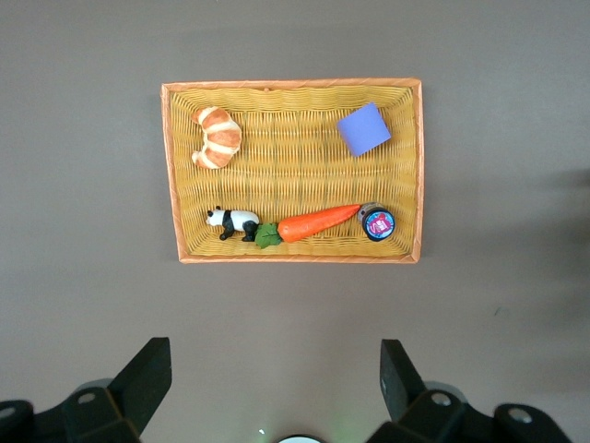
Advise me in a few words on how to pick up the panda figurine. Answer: Grip gently around its body.
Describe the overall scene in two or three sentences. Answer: A rectangular yellow woven basket sits on a plain gray surface, holding a toy croissant, a blue block, a panda figurine, a carrot and a small round container. Black gripper fingers reach in from the bottom corners of the view.
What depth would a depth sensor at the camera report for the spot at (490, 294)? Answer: 65 cm
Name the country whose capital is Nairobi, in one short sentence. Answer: Nairobi is the capital of Kenya.
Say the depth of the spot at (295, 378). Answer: 69 cm
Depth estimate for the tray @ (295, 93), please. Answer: 55 cm
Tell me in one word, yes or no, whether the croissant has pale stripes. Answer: Yes
